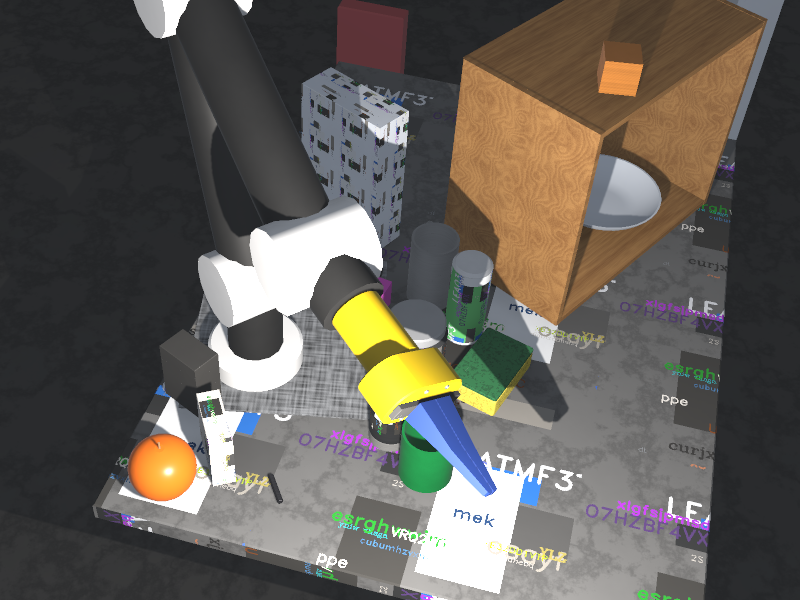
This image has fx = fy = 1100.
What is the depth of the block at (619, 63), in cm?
133.7
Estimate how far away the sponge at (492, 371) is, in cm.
144.7
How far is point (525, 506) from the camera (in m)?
1.309
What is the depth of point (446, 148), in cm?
179.4
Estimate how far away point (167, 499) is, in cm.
125.8
